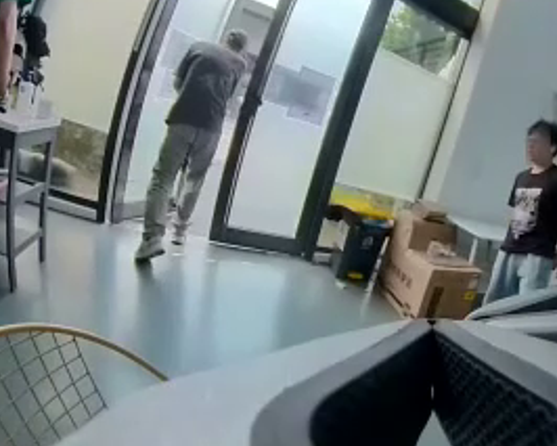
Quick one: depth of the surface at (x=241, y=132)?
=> About 2.42 meters from the camera.
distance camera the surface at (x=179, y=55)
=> Somewhere near 2.22 meters.
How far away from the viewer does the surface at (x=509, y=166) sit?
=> The depth is 2.37 meters.
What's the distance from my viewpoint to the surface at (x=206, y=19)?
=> About 2.15 meters from the camera.
